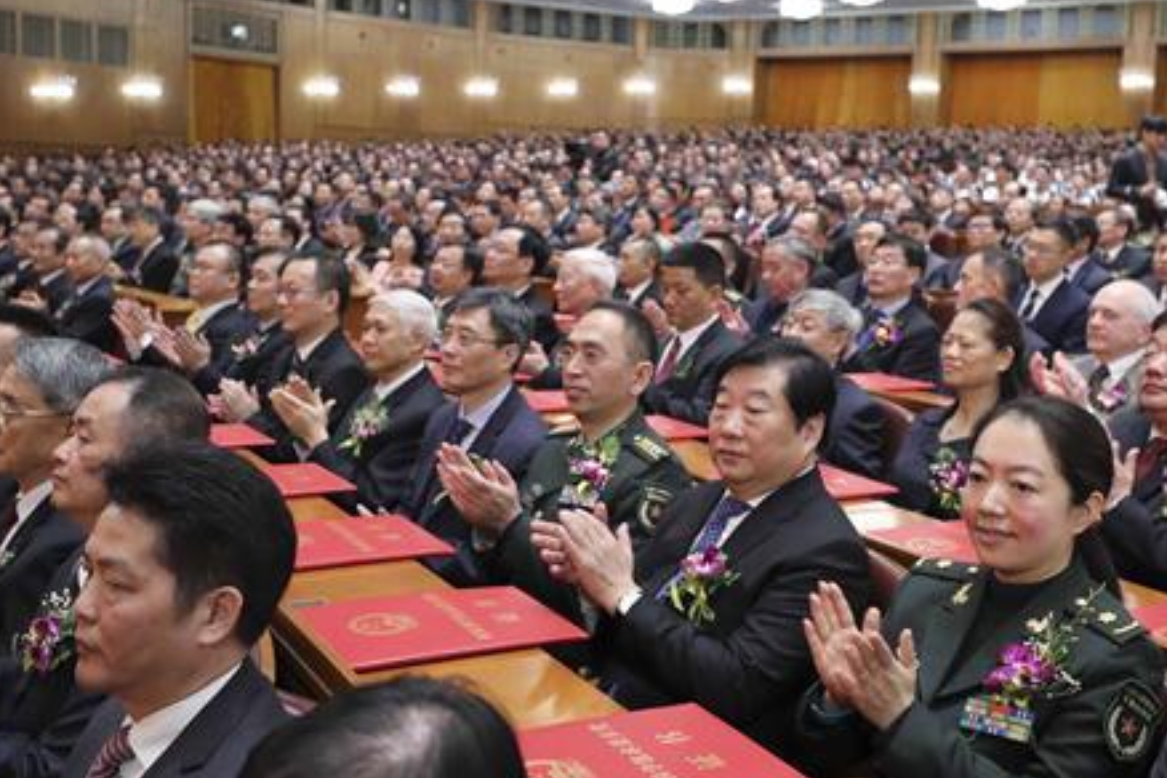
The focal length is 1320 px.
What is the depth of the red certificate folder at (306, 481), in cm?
361.1
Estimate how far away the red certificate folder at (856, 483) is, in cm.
366.0
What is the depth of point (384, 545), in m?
3.049
